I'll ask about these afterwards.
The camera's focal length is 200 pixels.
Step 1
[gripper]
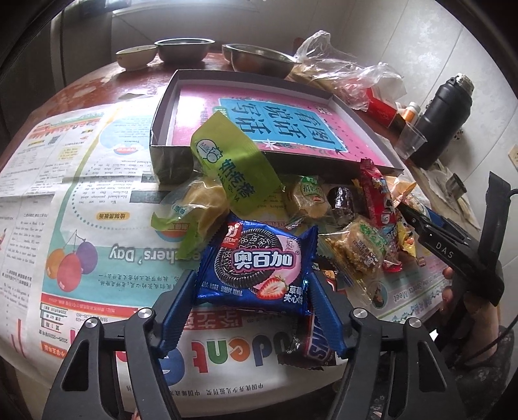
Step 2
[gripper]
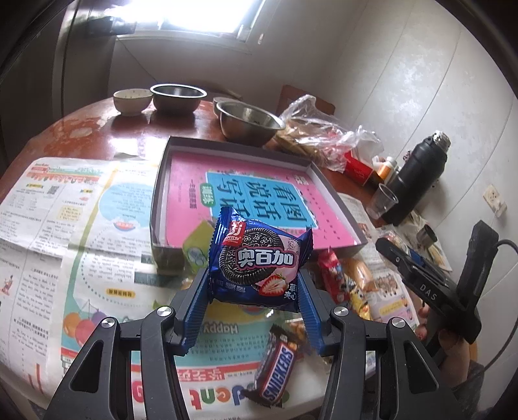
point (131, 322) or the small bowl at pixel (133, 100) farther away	The small bowl at pixel (133, 100).
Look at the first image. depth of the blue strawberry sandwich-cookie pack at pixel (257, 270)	10.6cm.
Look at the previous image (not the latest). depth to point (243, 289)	10.1cm.
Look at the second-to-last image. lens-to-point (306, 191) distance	15.2cm.
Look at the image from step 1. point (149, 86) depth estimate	26.8cm.
